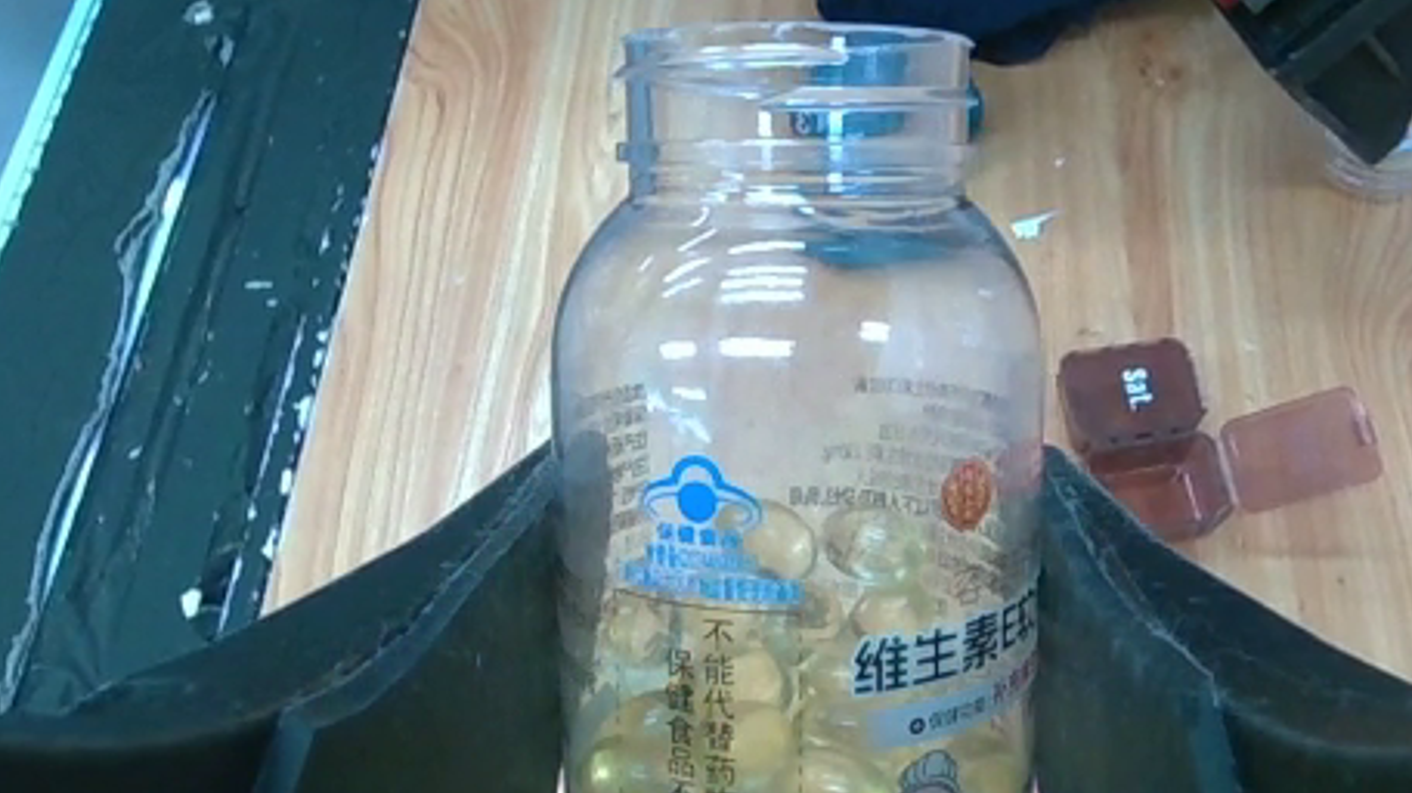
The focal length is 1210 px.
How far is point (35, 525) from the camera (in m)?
0.358
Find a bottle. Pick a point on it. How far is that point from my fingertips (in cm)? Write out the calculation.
Where the fingertips would meet: at (806, 476), depth ≈ 14.9 cm
Bottle: at (800, 370), depth ≈ 10.4 cm
Ahead = object depth − fingertip depth = 10.4 − 14.9 = -4.5 cm
Right of the fingertips ≈ 0.1 cm
Down from the fingertips ≈ -1.5 cm
Total distance = √(ahead² + right² + down²) = √((-4.5)² + 0.1² + (-1.5)²) = 4.7 cm
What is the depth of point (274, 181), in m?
0.413
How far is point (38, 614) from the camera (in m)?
0.346
